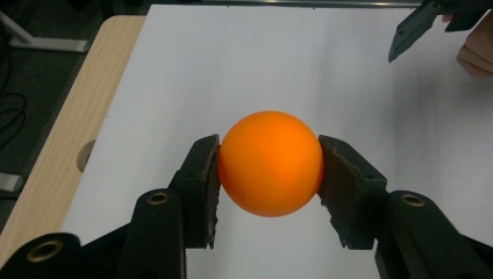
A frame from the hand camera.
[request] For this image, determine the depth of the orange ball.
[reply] Estimated at 3.0 inches.
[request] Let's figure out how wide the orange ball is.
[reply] About 1.3 inches, judging by the image.
